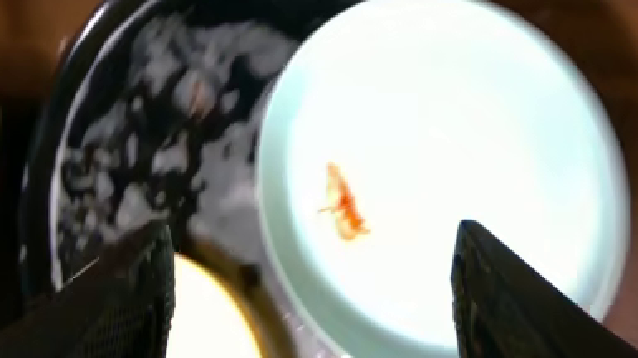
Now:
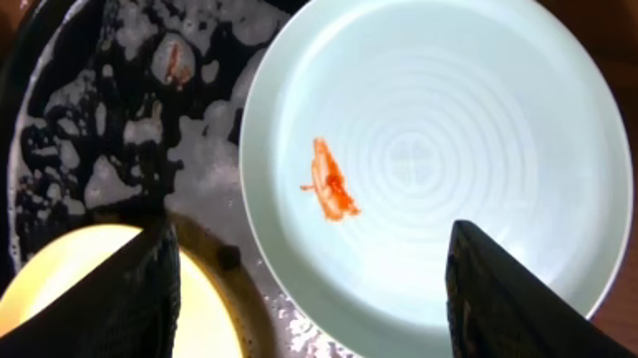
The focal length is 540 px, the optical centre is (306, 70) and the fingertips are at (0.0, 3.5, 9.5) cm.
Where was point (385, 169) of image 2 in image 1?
[393, 190]
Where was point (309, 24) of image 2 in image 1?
[317, 52]
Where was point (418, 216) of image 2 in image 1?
[426, 234]
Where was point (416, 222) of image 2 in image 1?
[424, 240]
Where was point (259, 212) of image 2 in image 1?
[276, 231]
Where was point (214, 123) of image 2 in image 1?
[234, 148]
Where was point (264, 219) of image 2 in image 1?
[280, 238]
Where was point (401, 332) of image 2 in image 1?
[412, 349]
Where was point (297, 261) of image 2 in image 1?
[313, 279]
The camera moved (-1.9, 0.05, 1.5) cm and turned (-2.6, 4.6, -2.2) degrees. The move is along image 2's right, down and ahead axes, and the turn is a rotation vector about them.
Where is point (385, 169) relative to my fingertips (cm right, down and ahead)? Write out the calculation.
Match in image 1: (393, 190)
Lens distortion: small
Corrected for the turn = (393, 190) rotated by (2.6, -4.6, 2.2) degrees = (344, 166)
Shift in x = 344 − 385 = -41 px
Pixels from centre = 344 − 306 = 38 px
Depth = (focal length × move right − pixels from centre × move ahead) ÷ shift = (540 × (-1.9) − 38 × 1.5) ÷ (-41) = (-1026 − 57) ÷ (-41) = -1083 ÷ (-41) = 26.4 cm
Right of the camera = (x − centre x) × depth ÷ focal length = (385 − 306) × 26.4 ÷ 540 = 3.9 cm
Down from the camera = (y − centre y) × depth ÷ focal length = (169 − 70) × 26.4 ÷ 540 = 4.8 cm
From the fingertips = (right, down, depth) − fingertips = (3.9, 4.8, 26.4) − (0.0, 3.5, 9.5) = (3.9, 1.3, 16.9) cm
Is that point where the fingertips would close? no
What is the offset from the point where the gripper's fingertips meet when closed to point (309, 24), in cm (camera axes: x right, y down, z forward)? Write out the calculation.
Match in image 1: (317, 52)
Lens distortion: small
Corrected for the turn = (317, 52) rotated by (2.6, -4.6, 2.2) degrees = (275, 27)
Shift in x = 275 − 309 = -34 px
Pixels from centre = 275 − 306 = -31 px
Depth = (focal length × move right − pixels from centre × move ahead) ÷ shift = (540 × (-1.9) − (-31) × 1.5) ÷ (-34) = (-1026 − (-46.5)) ÷ (-34) = -979.5 ÷ (-34) = 28.8 cm
Right of the camera = (x − centre x) × depth ÷ focal length = (309 − 306) × 28.8 ÷ 540 = 0.2 cm
Down from the camera = (y − centre y) × depth ÷ focal length = (24 − 70) × 28.8 ÷ 540 = -2.5 cm
From the fingertips = (right, down, depth) − fingertips = (0.2, -2.5, 28.8) − (0.0, 3.5, 9.5) = (0.2, -6.0, 19.3) cm
Is that point where the fingertips would close? no
